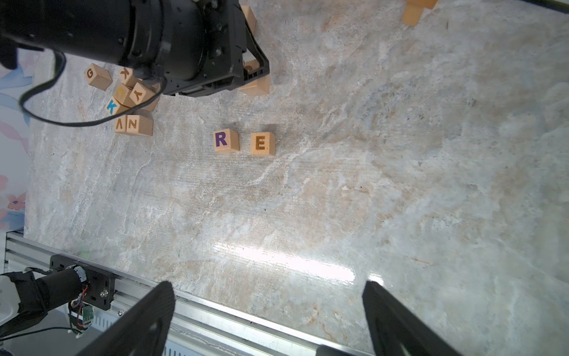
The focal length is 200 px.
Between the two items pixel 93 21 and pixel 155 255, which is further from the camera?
pixel 155 255

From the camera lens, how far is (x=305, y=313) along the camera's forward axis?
0.967ft

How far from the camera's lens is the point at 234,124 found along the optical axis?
0.332 metres

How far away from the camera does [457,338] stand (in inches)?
9.43

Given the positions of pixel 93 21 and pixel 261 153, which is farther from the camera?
pixel 261 153

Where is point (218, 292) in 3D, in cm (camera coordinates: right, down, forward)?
(-9.0, 18.1, 33.9)

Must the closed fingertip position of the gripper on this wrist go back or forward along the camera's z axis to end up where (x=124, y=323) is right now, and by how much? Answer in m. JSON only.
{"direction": "back", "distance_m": 0.027}

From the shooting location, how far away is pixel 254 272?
1.048 ft

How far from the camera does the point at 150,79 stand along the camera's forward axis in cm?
15.3

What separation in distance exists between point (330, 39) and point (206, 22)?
20.0cm

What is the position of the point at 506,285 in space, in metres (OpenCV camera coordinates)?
(0.267, 0.113, 0.226)

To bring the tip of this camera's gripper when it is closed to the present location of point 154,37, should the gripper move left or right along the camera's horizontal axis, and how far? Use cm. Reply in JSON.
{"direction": "left", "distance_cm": 7.9}

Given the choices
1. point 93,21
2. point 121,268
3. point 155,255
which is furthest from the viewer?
point 121,268

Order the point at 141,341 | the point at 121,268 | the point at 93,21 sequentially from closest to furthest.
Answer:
the point at 141,341 → the point at 93,21 → the point at 121,268

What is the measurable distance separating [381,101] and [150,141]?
1.315 ft

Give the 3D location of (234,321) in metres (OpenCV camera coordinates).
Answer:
(-0.062, 0.222, 0.331)

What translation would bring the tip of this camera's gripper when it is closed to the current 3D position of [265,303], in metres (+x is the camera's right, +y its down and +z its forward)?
(-0.011, 0.133, 0.218)

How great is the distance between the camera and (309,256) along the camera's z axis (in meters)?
0.293

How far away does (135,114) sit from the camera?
15.64 inches

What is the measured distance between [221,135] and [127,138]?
23.5 cm

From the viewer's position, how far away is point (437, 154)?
0.810 feet

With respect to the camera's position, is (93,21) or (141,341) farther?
(93,21)

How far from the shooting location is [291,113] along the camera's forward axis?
30.3 centimetres

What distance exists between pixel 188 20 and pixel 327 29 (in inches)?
8.68

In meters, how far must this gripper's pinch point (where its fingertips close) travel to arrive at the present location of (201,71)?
0.169

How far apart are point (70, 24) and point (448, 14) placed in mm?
369

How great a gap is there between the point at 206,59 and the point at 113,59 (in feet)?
0.210
